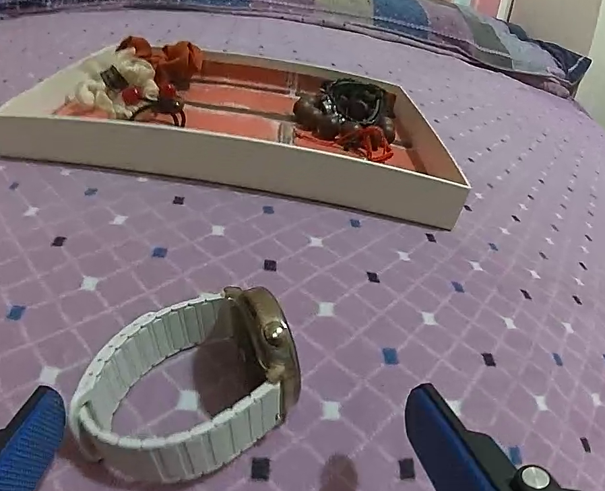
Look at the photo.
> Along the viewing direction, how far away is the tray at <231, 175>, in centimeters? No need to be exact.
Estimated at 25 cm.
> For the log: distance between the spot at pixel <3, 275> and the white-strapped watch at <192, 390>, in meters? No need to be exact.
Approximately 0.10 m.
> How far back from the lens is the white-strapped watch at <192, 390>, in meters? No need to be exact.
The white-strapped watch at <192, 390> sits about 0.14 m away.
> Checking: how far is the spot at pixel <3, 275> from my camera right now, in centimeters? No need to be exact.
Estimated at 15 cm.
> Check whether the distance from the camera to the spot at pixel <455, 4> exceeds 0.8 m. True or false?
true
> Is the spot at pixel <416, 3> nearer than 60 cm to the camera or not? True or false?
false
